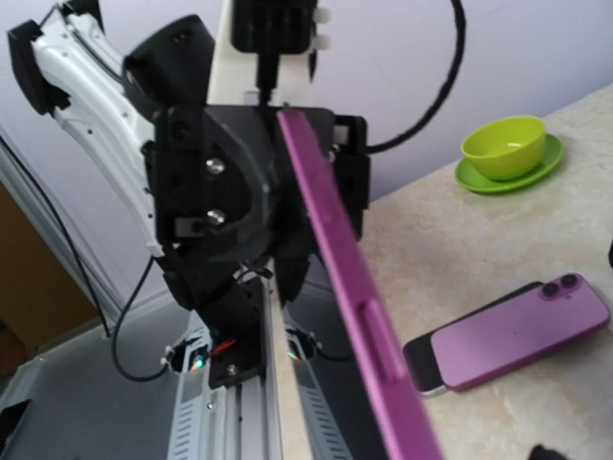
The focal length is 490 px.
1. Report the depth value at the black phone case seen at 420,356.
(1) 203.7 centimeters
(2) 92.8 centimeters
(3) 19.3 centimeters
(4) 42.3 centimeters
4
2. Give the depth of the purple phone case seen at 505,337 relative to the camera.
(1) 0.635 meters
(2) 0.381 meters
2
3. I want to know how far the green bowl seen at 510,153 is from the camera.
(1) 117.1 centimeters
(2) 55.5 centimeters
2
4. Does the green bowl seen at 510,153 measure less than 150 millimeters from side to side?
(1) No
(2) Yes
2
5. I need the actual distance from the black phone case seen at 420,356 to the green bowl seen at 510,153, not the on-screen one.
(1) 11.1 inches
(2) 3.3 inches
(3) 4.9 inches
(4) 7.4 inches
1
